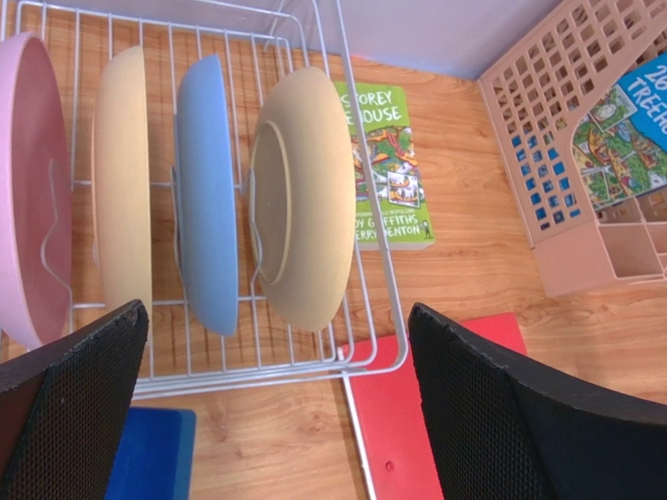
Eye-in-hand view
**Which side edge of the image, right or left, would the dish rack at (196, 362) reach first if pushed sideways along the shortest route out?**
Left.

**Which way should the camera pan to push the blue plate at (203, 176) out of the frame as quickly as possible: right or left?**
Right.

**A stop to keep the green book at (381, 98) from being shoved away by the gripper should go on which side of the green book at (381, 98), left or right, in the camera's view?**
Right.

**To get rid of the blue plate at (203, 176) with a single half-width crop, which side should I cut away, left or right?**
Left.

